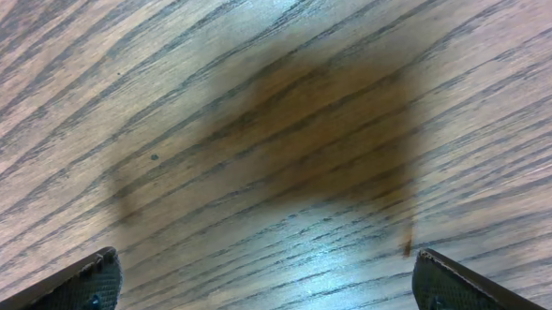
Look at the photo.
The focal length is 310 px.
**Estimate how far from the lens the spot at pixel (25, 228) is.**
11.1 cm.

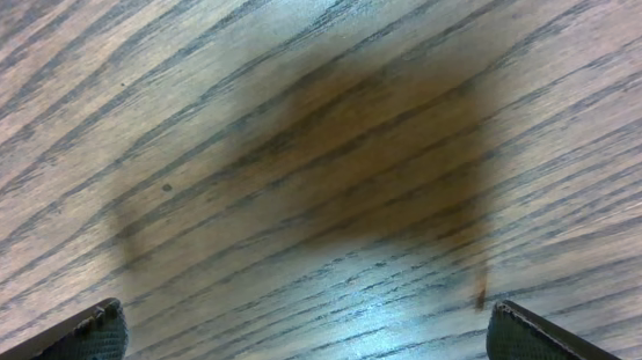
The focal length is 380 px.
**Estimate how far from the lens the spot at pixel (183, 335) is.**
11.3 cm.

